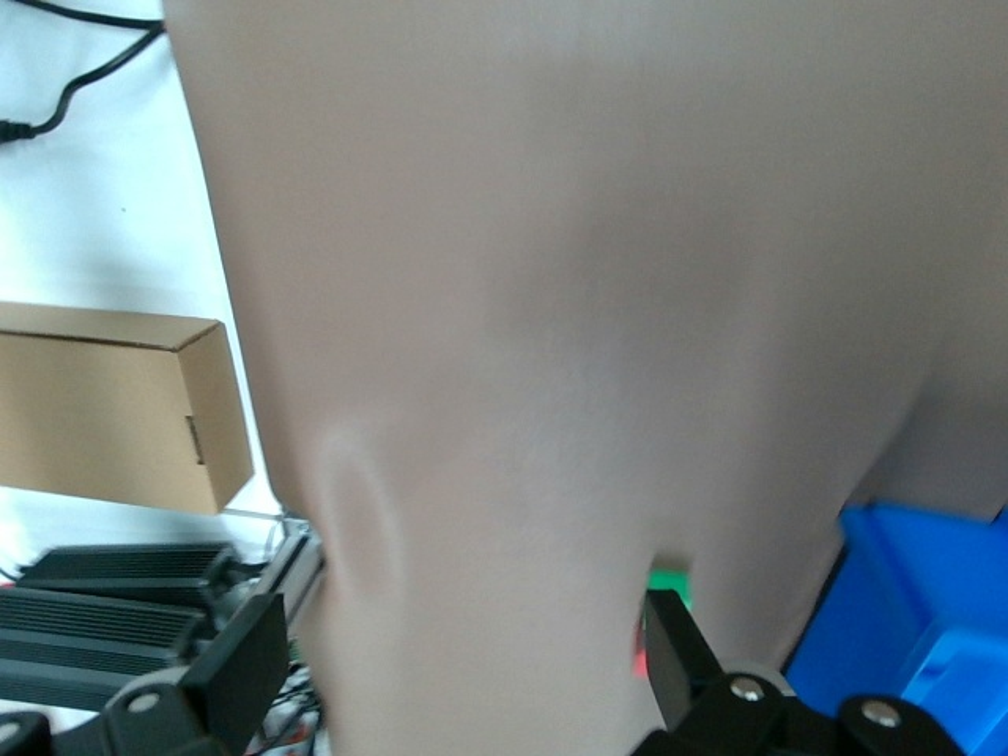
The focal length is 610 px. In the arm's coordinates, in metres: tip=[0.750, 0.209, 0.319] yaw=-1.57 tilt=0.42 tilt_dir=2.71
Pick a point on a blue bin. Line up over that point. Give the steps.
Blue bin: pixel (907, 626)
Where the gripper would land: (568, 257)
Gap right in the image ≈ 0.248 m
Gap up in the image ≈ -0.211 m
Image right, in the arm's axes = (cos(yaw), sin(yaw)) = (cos(-1.57), sin(-1.57)) = (0.001, -1.000)
Image up, in the arm's axes = (-sin(yaw), cos(yaw)) = (1.000, 0.001)
Move = gap right * image right + gap up * image up = 0.248 * (0.001, -1.000) + (-0.211) * (1.000, 0.001) = (-0.211, -0.248) m
Target = tip + move = (0.750, 0.209) + (-0.211, -0.248) = (0.539, -0.039) m
Distance to move = sqrt((-0.211)^2 + (-0.248)^2) = 0.326 m
Lined up before the move (within 0.02 m)? 0.326 >= 0.02, so no
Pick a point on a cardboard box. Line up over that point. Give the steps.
Cardboard box: pixel (120, 405)
Where the gripper would land: (568, 257)
Gap right in the image ≈ -0.341 m
Gap up in the image ≈ -0.111 m
Image right, in the arm's axes = (cos(yaw), sin(yaw)) = (cos(-1.57), sin(-1.57)) = (0.001, -1.000)
Image up, in the arm's axes = (-sin(yaw), cos(yaw)) = (1.000, 0.001)
Move = gap right * image right + gap up * image up = -0.341 * (0.001, -1.000) + (-0.111) * (1.000, 0.001) = (-0.111, 0.341) m
Target = tip + move = (0.750, 0.209) + (-0.111, 0.341) = (0.639, 0.550) m
Distance to move = sqrt((-0.111)^2 + 0.341^2) = 0.359 m
Lined up before the move (within 0.02 m)? 0.359 >= 0.02, so no
